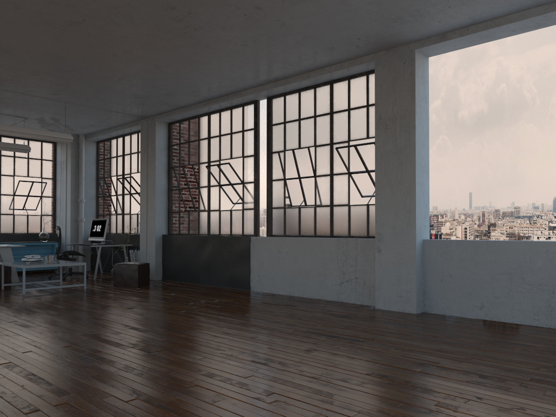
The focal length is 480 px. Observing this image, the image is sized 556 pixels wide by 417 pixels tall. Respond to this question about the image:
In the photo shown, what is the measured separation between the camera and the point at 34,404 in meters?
2.77

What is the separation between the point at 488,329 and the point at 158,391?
341cm

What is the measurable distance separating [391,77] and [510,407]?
14.3 feet

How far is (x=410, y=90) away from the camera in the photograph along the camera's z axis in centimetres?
582

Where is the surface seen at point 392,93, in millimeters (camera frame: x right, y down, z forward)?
(1427, -1601, 5982)

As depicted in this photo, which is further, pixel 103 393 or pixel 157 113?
pixel 157 113

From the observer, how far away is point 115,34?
5.57m

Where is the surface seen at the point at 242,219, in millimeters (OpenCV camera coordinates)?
(-611, -39, 8266)

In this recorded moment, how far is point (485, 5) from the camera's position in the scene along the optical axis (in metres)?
4.85

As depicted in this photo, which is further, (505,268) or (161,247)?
(161,247)

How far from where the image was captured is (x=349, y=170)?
6.76 meters

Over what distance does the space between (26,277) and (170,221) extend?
3.30 m

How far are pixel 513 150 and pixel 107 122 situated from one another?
26337 mm

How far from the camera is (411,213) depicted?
19.0 feet

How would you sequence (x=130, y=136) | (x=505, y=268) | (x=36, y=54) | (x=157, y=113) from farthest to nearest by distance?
(x=130, y=136) → (x=157, y=113) → (x=36, y=54) → (x=505, y=268)

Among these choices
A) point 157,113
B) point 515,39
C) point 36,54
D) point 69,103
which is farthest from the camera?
point 515,39

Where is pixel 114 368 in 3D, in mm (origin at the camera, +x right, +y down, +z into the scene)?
(-1179, 1062, 3477)

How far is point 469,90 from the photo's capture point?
32.3m

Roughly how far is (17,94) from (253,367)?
6923 mm

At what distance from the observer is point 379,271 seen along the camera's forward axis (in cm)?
608

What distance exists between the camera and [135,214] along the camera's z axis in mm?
10644

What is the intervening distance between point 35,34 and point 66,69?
1219 mm

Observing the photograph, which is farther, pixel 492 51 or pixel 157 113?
pixel 492 51
